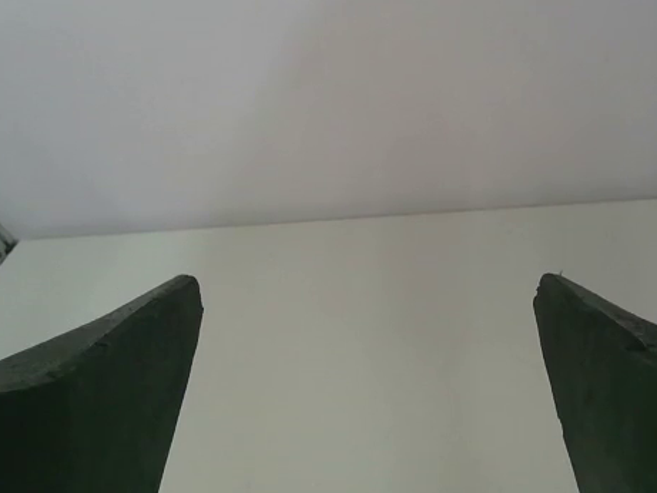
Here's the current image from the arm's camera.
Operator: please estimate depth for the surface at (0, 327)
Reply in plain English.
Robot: From the lens, the surface at (0, 327) is about 87.9 centimeters away.
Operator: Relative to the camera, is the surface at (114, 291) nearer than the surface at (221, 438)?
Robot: no
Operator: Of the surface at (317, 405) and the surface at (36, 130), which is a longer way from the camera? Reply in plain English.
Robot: Between the surface at (317, 405) and the surface at (36, 130), the greater distance from the camera belongs to the surface at (36, 130).
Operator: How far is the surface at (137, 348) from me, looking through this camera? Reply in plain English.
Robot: From where the picture was taken, the surface at (137, 348) is about 11.4 centimeters away.
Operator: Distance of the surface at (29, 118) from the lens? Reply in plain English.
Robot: From where the picture was taken, the surface at (29, 118) is about 84.5 centimeters away.
